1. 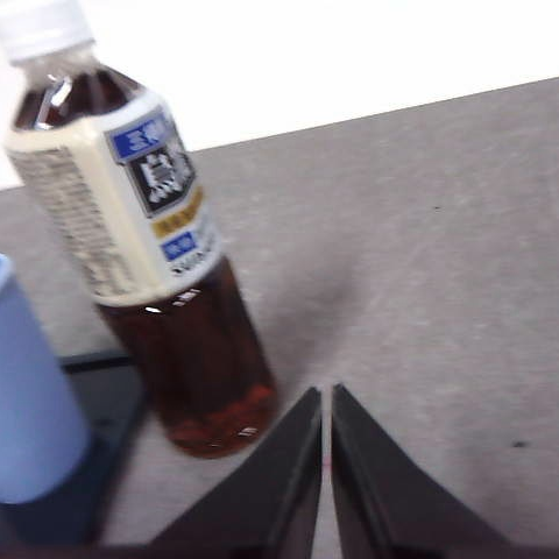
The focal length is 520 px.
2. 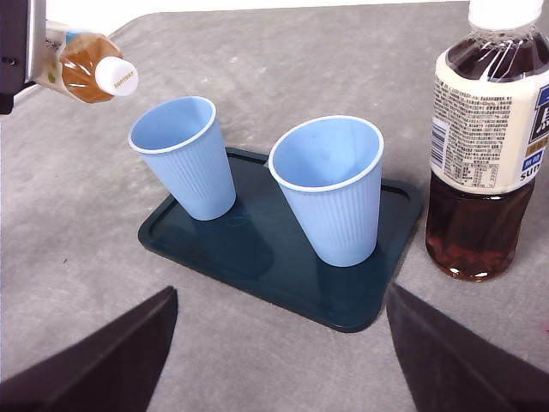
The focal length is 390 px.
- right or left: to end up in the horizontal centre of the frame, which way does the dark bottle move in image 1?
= right
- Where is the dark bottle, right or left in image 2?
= right
